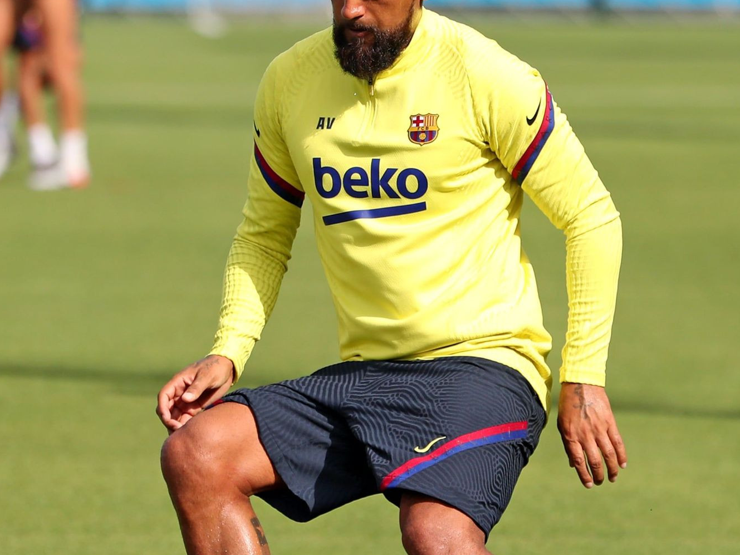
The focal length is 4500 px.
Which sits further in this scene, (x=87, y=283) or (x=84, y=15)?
(x=84, y=15)

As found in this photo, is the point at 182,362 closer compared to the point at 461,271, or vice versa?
the point at 461,271

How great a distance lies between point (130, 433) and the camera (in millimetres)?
17126

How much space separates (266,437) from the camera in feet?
31.0

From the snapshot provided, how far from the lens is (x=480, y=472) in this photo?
367 inches

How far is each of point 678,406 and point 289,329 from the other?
344 cm

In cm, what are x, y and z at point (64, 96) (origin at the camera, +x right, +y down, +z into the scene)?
(-203, -120, 2989)

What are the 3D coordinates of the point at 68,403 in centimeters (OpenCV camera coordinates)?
(-121, 51, 1811)

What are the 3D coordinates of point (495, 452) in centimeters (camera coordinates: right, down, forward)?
(26, 37, 938)

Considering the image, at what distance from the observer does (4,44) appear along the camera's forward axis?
30001 mm

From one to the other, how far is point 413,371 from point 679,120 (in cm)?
3081

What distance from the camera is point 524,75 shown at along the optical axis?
374 inches

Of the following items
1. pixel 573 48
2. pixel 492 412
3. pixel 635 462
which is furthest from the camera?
pixel 573 48

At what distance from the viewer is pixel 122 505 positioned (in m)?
15.0

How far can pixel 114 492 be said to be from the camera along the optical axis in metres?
15.4

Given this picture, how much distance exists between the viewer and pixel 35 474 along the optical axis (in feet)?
51.7

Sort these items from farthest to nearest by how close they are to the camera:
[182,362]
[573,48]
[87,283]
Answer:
1. [573,48]
2. [87,283]
3. [182,362]

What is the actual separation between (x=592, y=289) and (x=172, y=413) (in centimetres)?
93

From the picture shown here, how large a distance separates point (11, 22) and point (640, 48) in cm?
2622

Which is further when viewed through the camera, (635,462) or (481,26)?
(481,26)

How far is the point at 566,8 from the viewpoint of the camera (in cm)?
6602

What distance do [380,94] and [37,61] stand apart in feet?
69.5

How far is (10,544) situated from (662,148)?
22.5m
